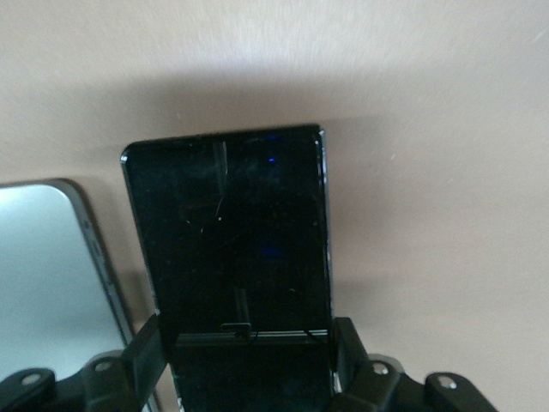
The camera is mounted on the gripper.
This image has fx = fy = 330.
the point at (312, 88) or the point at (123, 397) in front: point at (123, 397)
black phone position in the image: (227, 223)
